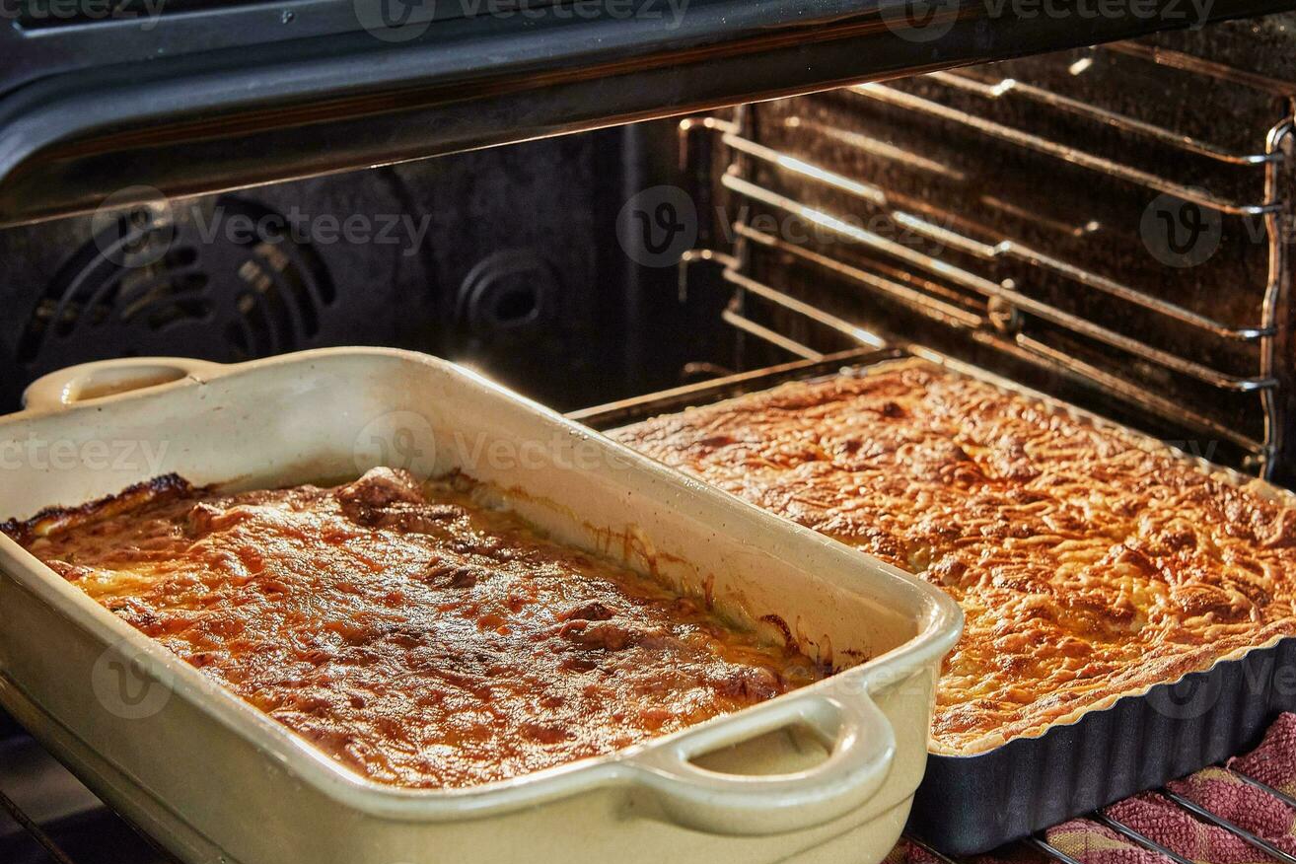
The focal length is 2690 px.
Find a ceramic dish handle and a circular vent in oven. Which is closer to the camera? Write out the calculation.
Ceramic dish handle: pixel (776, 793), depth ≈ 86.3 cm
Circular vent in oven: pixel (181, 289), depth ≈ 129.5 cm
Comparison: 86.3 < 129.5
Answer: ceramic dish handle
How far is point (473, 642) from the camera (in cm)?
102.5
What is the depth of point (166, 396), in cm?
113.6
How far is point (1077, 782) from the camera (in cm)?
104.8
